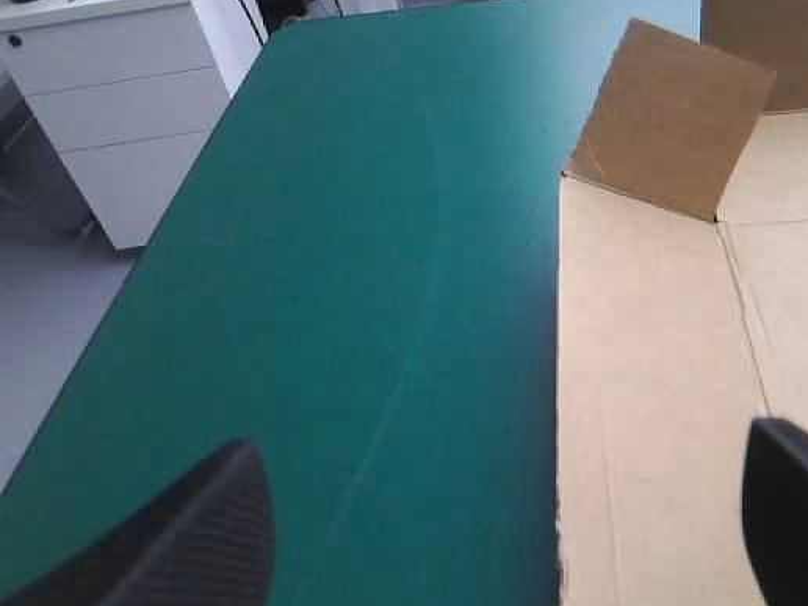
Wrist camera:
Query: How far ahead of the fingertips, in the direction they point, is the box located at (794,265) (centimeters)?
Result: Estimated 29.0 cm.
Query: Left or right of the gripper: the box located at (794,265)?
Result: Going by the photo, right.
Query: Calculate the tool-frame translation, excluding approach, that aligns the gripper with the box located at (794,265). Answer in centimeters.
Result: You'd move 16.1 cm right and 6.7 cm down.
